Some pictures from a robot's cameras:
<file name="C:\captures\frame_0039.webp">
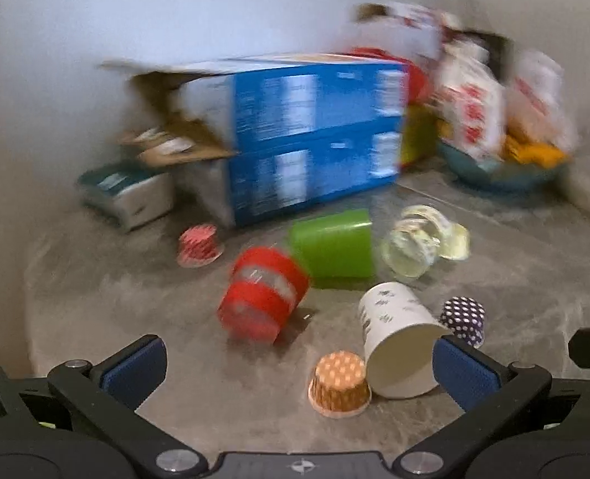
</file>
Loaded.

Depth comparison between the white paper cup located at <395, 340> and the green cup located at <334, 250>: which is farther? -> the green cup
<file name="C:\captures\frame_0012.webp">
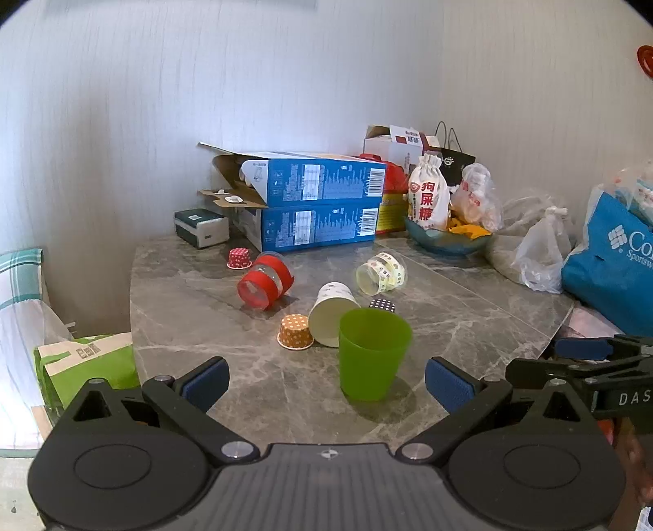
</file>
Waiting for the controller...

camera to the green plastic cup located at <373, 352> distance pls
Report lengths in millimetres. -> 266 millimeters
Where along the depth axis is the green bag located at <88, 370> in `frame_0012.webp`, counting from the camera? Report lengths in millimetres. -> 363 millimeters
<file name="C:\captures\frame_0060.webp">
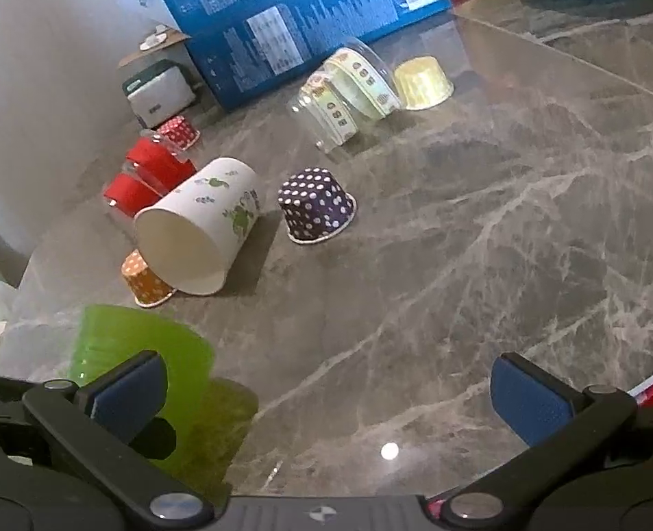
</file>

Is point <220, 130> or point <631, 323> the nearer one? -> point <631, 323>
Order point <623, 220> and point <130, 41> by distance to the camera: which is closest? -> point <623, 220>
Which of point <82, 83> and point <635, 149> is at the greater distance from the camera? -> point <82, 83>
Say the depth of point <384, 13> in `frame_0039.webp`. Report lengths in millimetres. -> 787 millimeters
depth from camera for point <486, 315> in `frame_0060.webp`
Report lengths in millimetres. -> 228 millimeters
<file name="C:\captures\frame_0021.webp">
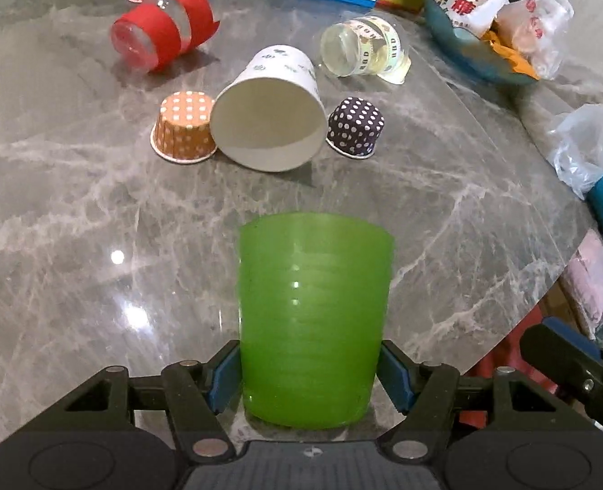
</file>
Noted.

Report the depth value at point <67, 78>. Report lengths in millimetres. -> 204 millimeters
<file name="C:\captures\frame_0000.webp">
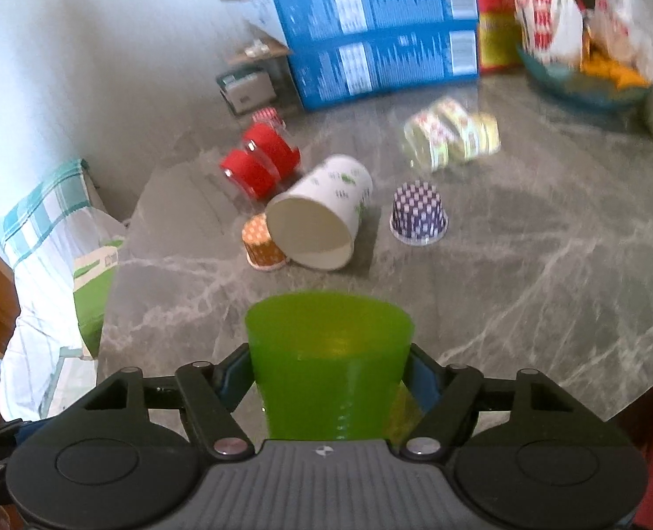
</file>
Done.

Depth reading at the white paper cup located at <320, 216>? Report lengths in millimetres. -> 224 millimeters
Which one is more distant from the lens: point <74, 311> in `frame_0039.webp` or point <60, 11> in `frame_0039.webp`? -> point <60, 11> in `frame_0039.webp`
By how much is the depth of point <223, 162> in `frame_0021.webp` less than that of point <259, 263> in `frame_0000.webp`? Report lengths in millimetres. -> 63 millimeters
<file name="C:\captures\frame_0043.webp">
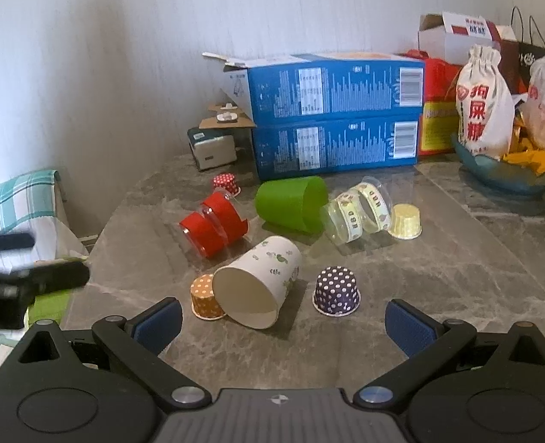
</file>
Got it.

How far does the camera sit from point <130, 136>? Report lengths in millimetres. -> 743 millimeters
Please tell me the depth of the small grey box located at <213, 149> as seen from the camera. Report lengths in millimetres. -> 641 millimeters
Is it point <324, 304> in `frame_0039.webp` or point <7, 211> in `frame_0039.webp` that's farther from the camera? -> point <7, 211> in `frame_0039.webp`
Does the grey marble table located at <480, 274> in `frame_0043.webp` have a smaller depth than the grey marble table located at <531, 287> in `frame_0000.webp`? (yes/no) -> no
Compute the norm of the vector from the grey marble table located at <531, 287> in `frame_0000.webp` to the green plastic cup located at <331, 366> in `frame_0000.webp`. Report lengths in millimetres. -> 181 millimeters
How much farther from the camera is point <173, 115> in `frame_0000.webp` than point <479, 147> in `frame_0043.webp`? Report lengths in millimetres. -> 228 millimeters
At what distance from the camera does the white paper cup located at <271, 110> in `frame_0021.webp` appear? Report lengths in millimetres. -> 184 millimeters
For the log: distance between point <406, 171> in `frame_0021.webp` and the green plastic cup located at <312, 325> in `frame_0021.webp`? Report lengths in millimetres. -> 202 millimeters
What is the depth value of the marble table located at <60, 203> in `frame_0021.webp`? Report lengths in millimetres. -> 164 millimeters
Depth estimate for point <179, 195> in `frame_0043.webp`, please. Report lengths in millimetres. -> 570 millimeters
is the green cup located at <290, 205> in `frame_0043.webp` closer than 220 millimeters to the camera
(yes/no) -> no
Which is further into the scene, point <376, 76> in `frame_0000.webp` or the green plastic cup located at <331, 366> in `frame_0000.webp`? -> point <376, 76> in `frame_0000.webp`
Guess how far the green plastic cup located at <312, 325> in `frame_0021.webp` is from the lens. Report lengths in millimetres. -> 119 millimeters
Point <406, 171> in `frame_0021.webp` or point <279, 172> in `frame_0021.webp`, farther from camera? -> point <406, 171> in `frame_0021.webp`
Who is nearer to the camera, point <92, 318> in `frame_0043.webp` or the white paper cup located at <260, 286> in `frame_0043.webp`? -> the white paper cup located at <260, 286> in `frame_0043.webp`
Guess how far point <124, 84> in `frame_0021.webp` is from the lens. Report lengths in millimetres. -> 219 millimeters
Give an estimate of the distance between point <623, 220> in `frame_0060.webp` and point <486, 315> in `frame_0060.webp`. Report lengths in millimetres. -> 89 millimeters
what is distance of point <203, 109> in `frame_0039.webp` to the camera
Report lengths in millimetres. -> 446 millimeters
